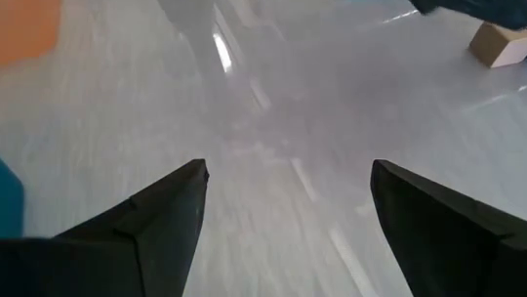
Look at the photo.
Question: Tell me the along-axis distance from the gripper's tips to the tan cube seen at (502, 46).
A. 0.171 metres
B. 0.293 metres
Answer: A.

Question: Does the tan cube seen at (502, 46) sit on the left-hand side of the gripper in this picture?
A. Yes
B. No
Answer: B.

